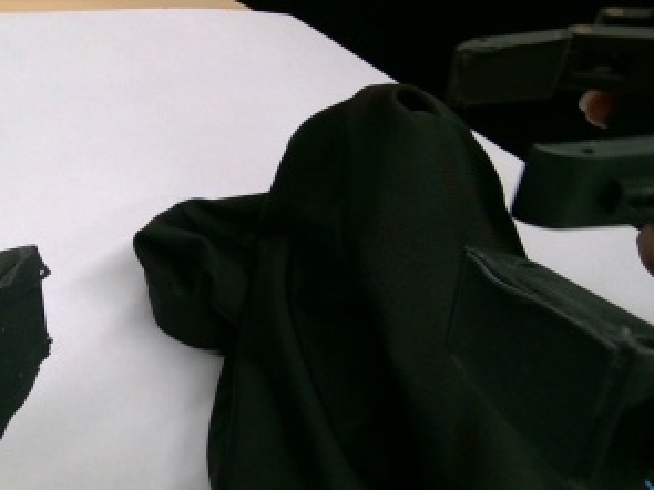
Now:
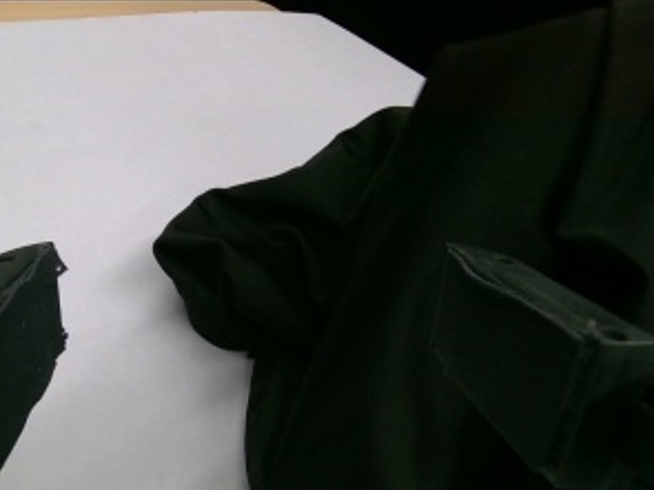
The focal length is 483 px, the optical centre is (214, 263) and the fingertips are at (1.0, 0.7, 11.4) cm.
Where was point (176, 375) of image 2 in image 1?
[147, 379]
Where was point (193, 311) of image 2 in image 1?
[164, 313]
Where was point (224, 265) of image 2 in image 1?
[205, 263]
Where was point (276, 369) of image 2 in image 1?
[239, 375]
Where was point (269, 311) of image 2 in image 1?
[239, 313]
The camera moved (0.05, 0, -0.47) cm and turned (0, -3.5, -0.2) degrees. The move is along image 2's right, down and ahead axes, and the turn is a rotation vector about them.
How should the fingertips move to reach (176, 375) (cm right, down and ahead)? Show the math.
Match in image 1: (147, 379)
Lens distortion: small
Corrected for the turn = (147, 379) rotated by (0, 3.5, 0.2) degrees = (176, 378)
Disparity in y = 378 − 375 = 3 px, too small to triangulate
Depth by eye ≈ 19.5 cm
Right of the camera = (x − centre x) × depth ÷ focal length = (176 − 214) × 19.5 ÷ 483 = -1.5 cm
Down from the camera = (y − centre y) × depth ÷ focal length = (375 − 263) × 19.5 ÷ 483 = 4.5 cm
Offset = (right, down, depth) − fingertips = (-1.5, 4.5, 19.5) − (1.0, 0.7, 11.4) = (-2.5, 3.8, 8.1) cm
Would closing now pinch that exact spot? no
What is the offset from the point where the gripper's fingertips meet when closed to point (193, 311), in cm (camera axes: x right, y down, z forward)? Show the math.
Match in image 1: (164, 313)
Lens distortion: small
Corrected for the turn = (164, 313) rotated by (0, 3.5, 0.2) degrees = (193, 313)
Disparity in y = 313 − 311 = 2 px, too small to triangulate
Depth by eye ≈ 20.8 cm
Right of the camera = (x − centre x) × depth ÷ focal length = (193 − 214) × 20.8 ÷ 483 = -0.9 cm
Down from the camera = (y − centre y) × depth ÷ focal length = (311 − 263) × 20.8 ÷ 483 = 2.1 cm
Offset = (right, down, depth) − fingertips = (-0.9, 2.1, 20.8) − (1.0, 0.7, 11.4) = (-1.9, 1.4, 9.4) cm
Would closing now pinch that exact spot? no
